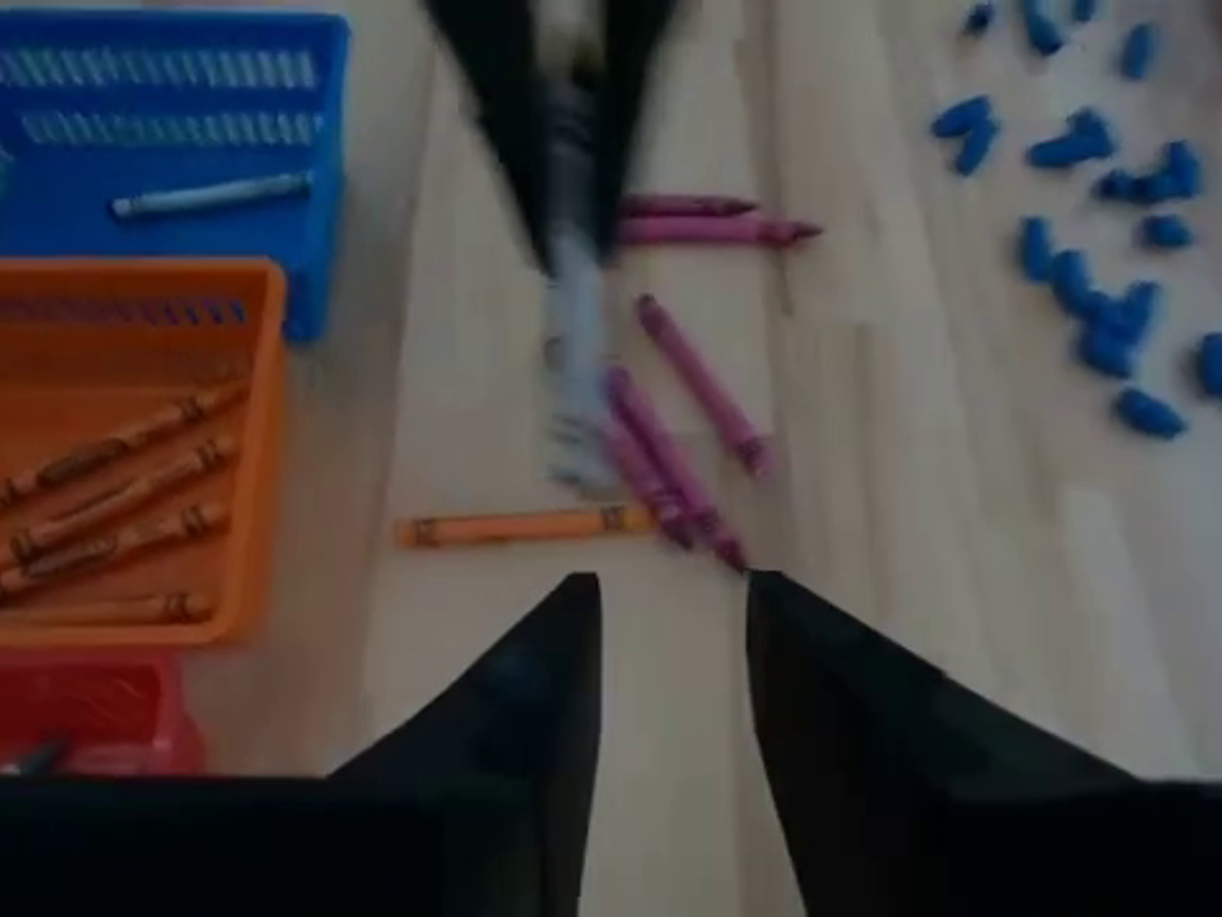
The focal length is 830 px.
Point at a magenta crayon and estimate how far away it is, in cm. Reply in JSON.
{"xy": [737, 431], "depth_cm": 28.8}
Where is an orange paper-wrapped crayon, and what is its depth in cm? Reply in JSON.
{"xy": [141, 487], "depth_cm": 26.4}
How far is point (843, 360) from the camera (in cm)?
30.7
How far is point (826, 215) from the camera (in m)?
0.34
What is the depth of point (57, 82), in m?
0.31
